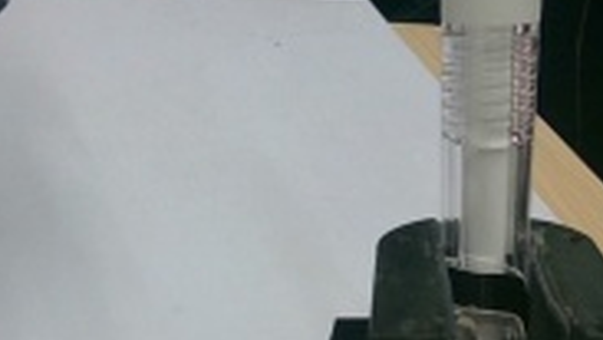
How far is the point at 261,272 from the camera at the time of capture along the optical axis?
0.314 m

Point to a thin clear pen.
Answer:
(489, 94)

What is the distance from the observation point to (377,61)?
1.607 feet

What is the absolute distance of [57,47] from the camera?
403mm

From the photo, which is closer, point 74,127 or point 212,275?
point 212,275

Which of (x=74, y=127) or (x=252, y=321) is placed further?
(x=74, y=127)

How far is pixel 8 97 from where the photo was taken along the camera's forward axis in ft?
1.193

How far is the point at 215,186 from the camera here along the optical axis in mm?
350

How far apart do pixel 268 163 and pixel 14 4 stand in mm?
168

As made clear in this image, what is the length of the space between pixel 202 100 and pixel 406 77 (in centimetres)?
14.8

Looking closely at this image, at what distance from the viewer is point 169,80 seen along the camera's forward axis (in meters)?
0.408

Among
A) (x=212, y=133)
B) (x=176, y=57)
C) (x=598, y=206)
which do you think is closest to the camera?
(x=212, y=133)

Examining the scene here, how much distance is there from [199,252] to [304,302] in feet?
0.162

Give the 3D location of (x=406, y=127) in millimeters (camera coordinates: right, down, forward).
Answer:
(64, -26, 434)

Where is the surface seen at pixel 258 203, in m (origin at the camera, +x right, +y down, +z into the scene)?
(-0.019, 0.016, 0.348)

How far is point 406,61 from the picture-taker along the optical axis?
501 mm

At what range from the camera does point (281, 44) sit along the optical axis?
0.469m

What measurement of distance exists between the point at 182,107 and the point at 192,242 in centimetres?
9.8
